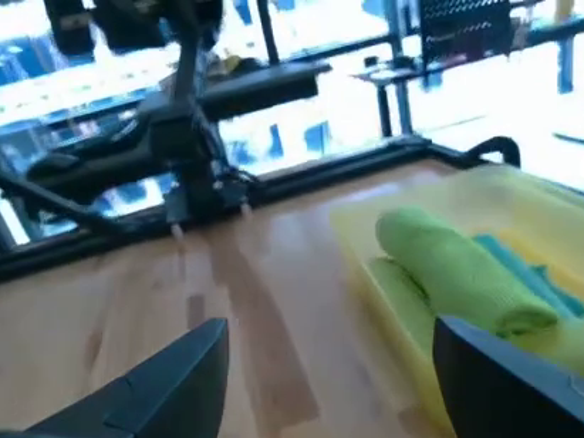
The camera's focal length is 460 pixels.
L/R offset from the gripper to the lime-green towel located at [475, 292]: Right: 9.9 cm.
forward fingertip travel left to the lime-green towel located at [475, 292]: 15.5 cm.
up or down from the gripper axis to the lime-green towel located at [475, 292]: Down.
